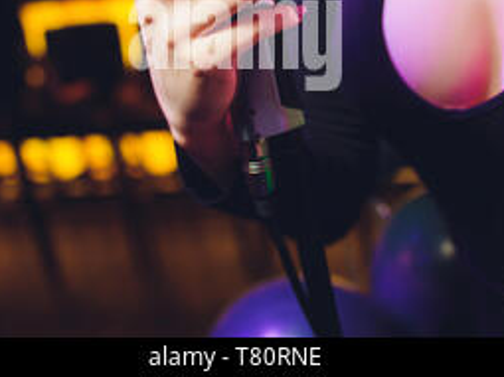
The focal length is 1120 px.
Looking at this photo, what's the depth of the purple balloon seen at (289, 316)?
149.0 centimetres
